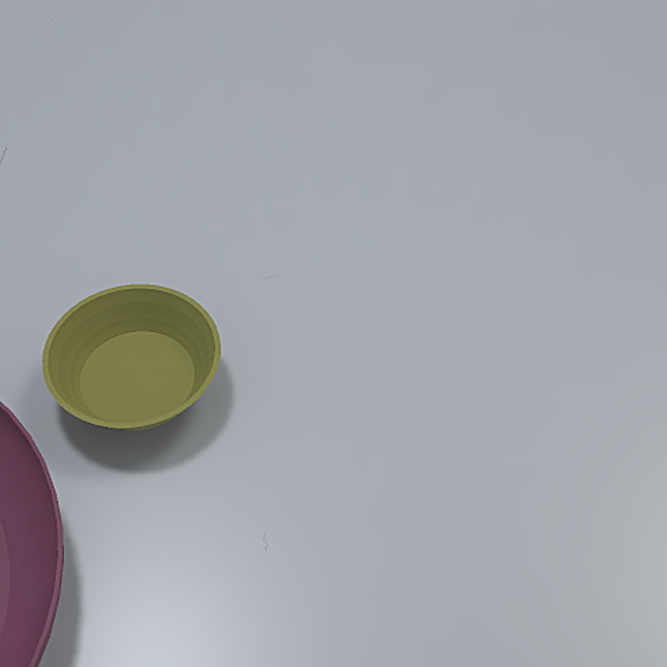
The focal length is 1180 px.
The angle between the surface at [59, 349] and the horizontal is 61°.
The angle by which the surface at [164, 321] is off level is 59°.
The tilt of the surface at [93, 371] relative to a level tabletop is 0°.
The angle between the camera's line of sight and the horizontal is 53°.
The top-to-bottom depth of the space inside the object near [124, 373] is 1.8 cm.
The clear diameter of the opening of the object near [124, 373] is 7.1 cm.
